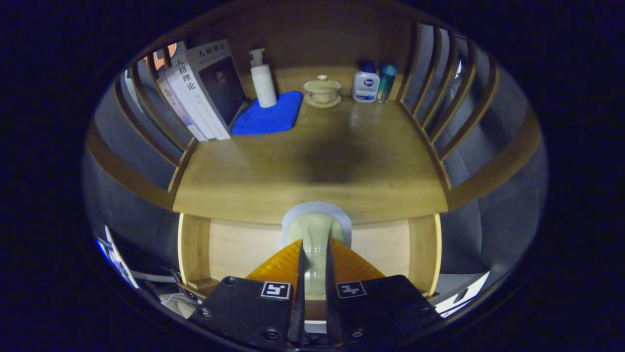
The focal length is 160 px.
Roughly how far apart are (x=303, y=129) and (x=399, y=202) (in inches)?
9.14

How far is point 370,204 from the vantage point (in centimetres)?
21.7

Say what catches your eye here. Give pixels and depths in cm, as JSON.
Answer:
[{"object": "white pump bottle", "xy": [262, 80], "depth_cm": 26.6}, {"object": "small white bottle", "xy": [365, 84], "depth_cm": 27.9}, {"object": "wooden countertop", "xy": [312, 166], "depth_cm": 25.3}, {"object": "lidded cup", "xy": [322, 91], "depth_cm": 27.9}, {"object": "teal bottle", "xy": [386, 81], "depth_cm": 27.3}, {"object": "top stand leaning books", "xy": [205, 90], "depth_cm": 17.6}]

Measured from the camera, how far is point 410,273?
22.7 centimetres

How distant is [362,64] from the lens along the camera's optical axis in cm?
24.4

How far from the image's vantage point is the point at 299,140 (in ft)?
0.933

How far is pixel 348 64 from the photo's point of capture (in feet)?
0.852

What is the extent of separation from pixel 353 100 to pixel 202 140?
1.301 feet

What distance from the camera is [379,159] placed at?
0.841 ft

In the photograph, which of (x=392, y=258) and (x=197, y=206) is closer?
(x=197, y=206)

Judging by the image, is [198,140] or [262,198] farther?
[198,140]

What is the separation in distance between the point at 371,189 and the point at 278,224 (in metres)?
0.148

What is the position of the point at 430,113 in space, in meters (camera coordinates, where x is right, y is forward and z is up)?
(0.225, 0.221, 0.148)

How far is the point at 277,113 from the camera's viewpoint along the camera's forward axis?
0.312 m

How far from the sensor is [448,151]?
0.196m

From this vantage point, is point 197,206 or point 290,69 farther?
point 290,69

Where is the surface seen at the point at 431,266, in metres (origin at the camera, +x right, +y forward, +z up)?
(0.207, 0.178, -0.182)

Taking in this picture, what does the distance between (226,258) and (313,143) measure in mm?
347
